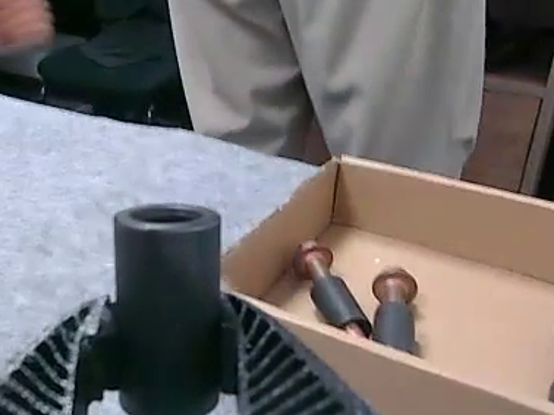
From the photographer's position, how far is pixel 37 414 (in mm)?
93

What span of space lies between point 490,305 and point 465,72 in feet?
1.142

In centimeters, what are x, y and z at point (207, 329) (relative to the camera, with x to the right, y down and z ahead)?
(-1.3, 2.3, 12.5)

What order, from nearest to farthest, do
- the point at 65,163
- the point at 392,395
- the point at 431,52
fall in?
1. the point at 392,395
2. the point at 65,163
3. the point at 431,52

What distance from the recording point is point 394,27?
23.52 inches

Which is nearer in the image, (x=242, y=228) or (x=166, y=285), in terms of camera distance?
(x=166, y=285)

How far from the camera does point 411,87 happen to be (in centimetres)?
62.4

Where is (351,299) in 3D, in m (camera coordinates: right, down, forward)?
(0.033, 0.041, 0.304)

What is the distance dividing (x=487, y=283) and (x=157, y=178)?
212 millimetres

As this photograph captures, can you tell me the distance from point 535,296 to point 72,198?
265 mm

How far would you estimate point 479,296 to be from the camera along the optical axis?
33.6 centimetres

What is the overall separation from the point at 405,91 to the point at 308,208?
307 mm

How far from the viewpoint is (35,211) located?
0.390m

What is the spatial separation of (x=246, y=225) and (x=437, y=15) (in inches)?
12.29

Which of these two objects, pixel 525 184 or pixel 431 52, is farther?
pixel 525 184

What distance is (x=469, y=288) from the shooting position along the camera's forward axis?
0.343 metres

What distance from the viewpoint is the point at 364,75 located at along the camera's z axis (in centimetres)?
62.1

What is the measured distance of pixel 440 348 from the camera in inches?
11.80

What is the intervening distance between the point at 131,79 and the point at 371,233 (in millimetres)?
1194

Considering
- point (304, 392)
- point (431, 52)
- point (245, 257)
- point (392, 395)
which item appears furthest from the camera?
point (431, 52)

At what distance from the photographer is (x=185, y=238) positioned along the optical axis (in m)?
0.119

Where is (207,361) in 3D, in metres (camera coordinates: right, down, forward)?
(-0.013, 0.029, 0.126)

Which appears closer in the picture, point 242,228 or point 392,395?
point 392,395
